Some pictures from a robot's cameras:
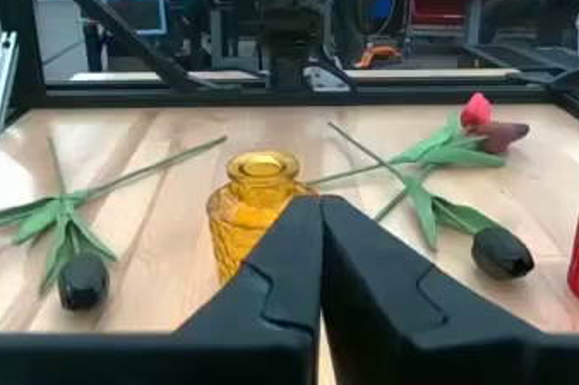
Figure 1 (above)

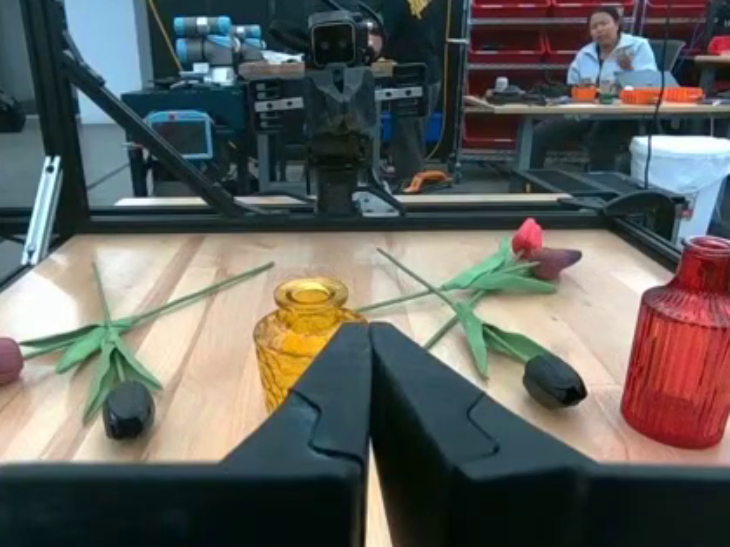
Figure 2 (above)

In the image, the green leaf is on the left.
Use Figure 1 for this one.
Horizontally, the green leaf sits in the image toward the left.
